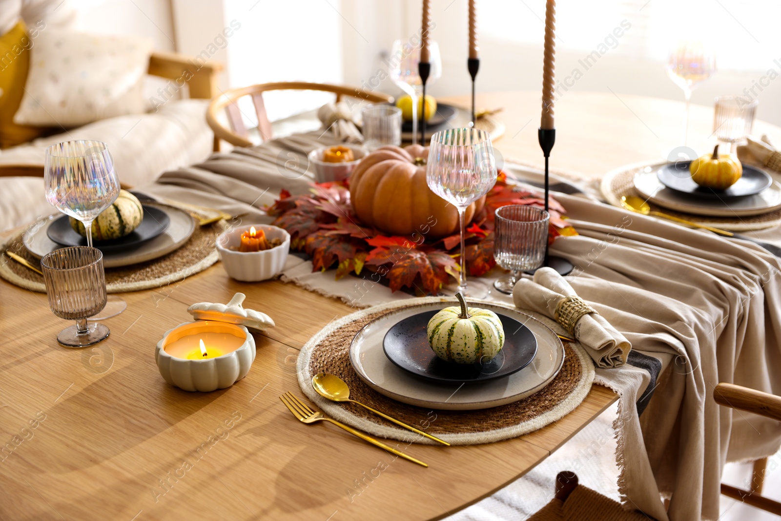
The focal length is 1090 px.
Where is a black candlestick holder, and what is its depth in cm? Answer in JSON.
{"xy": [546, 150], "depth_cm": 157.0}
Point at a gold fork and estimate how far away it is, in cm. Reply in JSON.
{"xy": [320, 417], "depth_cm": 127.4}
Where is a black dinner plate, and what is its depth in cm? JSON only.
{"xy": [442, 371], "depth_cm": 131.6}
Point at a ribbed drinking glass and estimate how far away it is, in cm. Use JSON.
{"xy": [462, 175], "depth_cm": 146.6}
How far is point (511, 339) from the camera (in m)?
1.382
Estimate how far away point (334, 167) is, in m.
1.932
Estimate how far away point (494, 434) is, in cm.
123.6
